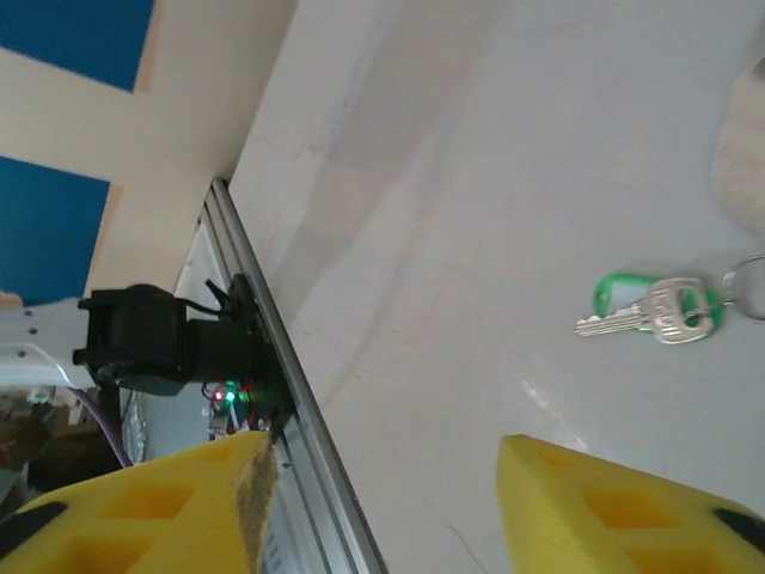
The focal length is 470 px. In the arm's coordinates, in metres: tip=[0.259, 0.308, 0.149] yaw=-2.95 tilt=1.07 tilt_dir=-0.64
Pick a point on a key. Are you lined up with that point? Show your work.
Key: pixel (660, 313)
Where the gripper would land if lowered straight down: (662, 430)
Error right in the image ≈ 0.005 m
Error up in the image ≈ 0.044 m
Image right, in the arm's axes = (cos(yaw), sin(yaw)) = (cos(-2.95), sin(-2.95)) = (-0.982, -0.190)
Image up, in the arm's axes = (-sin(yaw), cos(yaw)) = (0.190, -0.982)
Move = error right × image right + error up × image up = 0.005 × (-0.982, -0.190) + 0.044 × (0.190, -0.982) = (0.003, -0.044) m
New position = tip + move = (0.259, 0.308) + (0.003, -0.044) = (0.262, 0.264) m
Distance to move = √(0.003² + (-0.044)²) = 0.044 m
Lined up (within 0.02 m)? 0.044 ≥ 0.02, so no
